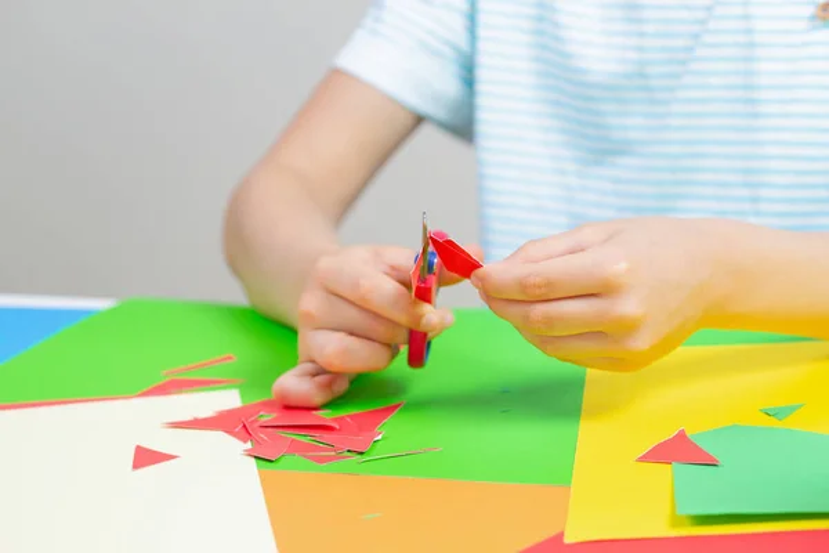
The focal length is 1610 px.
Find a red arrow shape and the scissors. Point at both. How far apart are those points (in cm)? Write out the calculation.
Red arrow shape: at (677, 451), depth ≈ 80.4 cm
Scissors: at (423, 293), depth ≈ 88.1 cm
Offset in the image plane ≈ 14.9 cm
Depth offset = 88.1 - 80.4 = 7.7 cm
Straight-line distance = sqrt(offset in the image plane^2 + depth offset^2) = sqrt(14.9^2 + 7.7^2) = 16.8 cm
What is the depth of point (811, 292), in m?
0.910
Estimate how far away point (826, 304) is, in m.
0.914
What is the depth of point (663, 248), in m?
0.841
